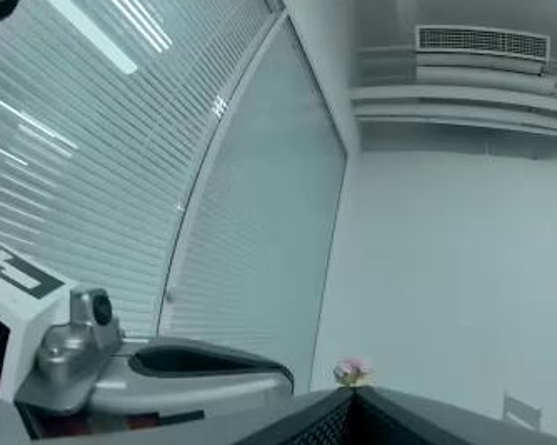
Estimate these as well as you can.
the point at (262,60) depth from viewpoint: 100.4 cm.
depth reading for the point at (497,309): 113.4 cm.
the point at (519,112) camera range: 125.4 cm.
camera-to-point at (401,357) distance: 130.7 cm.
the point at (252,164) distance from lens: 99.2 cm.
